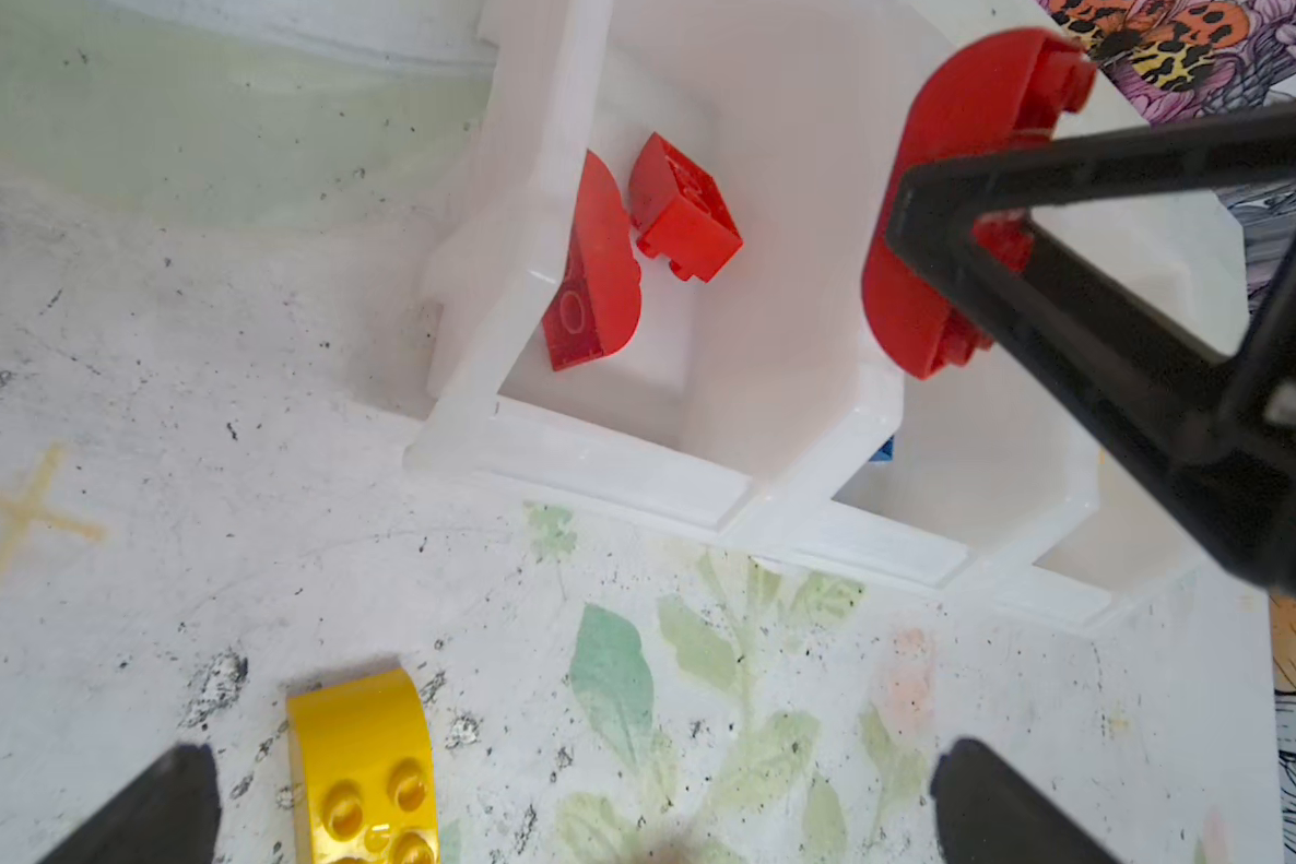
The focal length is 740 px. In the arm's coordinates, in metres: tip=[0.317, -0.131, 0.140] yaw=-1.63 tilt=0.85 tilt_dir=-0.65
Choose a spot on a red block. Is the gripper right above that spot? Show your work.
Red block: at (675, 200)
Where the gripper would land: (320, 660)
Offset right in the picture: about 0.095 m
Offset up in the picture: about 0.133 m
Picture right, in the arm's axes = (cos(yaw), sin(yaw)) = (cos(-1.63), sin(-1.63)) = (-0.059, -0.998)
Picture up, in the arm's axes = (-sin(yaw), cos(yaw)) = (0.998, -0.059)
Move = offset right * picture right + offset up * picture up = 0.095 * (-0.059, -0.998) + 0.133 * (0.998, -0.059) = (0.127, -0.103) m
New position = tip + move = (0.317, -0.131) + (0.127, -0.103) = (0.444, -0.234) m
Distance to move = sqrt(0.127^2 + (-0.103)^2) = 0.164 m
Lined up (within 0.02 m)? 0.164 >= 0.02, so no
